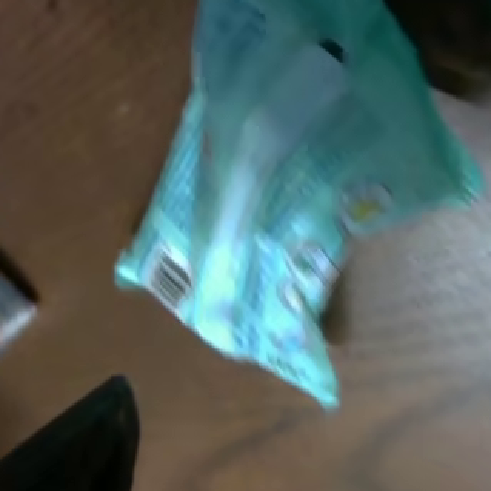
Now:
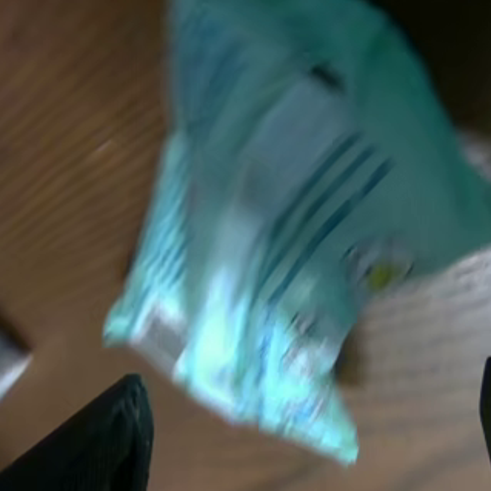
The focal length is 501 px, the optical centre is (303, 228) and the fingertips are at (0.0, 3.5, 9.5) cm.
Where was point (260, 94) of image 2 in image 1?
[275, 58]
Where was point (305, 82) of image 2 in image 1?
[316, 52]
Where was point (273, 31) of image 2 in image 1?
[289, 7]
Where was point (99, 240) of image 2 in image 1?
[112, 196]
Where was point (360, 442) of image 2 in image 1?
[343, 392]
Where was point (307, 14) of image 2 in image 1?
out of view
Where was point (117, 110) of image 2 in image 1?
[140, 75]
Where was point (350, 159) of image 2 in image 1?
[350, 118]
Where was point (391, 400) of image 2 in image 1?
[373, 356]
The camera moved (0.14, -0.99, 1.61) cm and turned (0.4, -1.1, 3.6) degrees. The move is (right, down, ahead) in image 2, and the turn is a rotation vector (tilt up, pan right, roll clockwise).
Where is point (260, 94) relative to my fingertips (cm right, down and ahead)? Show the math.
Match in image 1: (275, 58)
Lens distortion: small
Corrected for the turn = (275, 58) rotated by (-0.4, 1.1, -3.6) degrees = (274, 64)
Disparity in y = 64 - 94 = -30 px
Pixels from centre = 64 - 228 = -164 px
Depth = (focal length * move down - pixels from centre * move ahead) / disparity = (501 * (-0.99) - (-164) * 1.61) / (-30) = (-495.99 - (-264.04)) / (-30) = -231.95 / (-30) = 7.7 cm
Right of the camera = (x - centre x) * depth / focal length = (260 - 303) * 7.7 / 501 = -0.7 cm
Down from the camera = (y - centre y) * depth / focal length = (94 - 228) * 7.7 / 501 = -2.1 cm
From the fingertips = (right, down, depth) - fingertips = (-0.7, -2.1, 7.7) - (0.0, 3.5, 9.5) = (-0.7, -5.6, -1.8) cm
Would closing now pinch that exact spot? no
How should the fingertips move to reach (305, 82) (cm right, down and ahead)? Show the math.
Match in image 1: (316, 52)
Lens distortion: small
Corrected for the turn = (316, 52) rotated by (-0.4, 1.1, -3.6) degrees = (315, 55)
Disparity in y = 55 - 82 = -27 px
Pixels from centre = 55 - 228 = -173 px
Depth = (focal length * move down - pixels from centre * move ahead) / disparity = (501 * (-0.99) - (-173) * 1.61) / (-27) = (-495.99 - (-278.53)) / (-27) = -217.46 / (-27) = 8.1 cm
Right of the camera = (x - centre x) * depth / focal length = (305 - 303) * 8.1 / 501 = 0.0 cm
Down from the camera = (y - centre y) * depth / focal length = (82 - 228) * 8.1 / 501 = -2.4 cm
From the fingertips = (right, down, depth) - fingertips = (0.0, -2.4, 8.1) - (0.0, 3.5, 9.5) = (0.0, -5.9, -1.4) cm
Would closing now pinch that exact spot? no
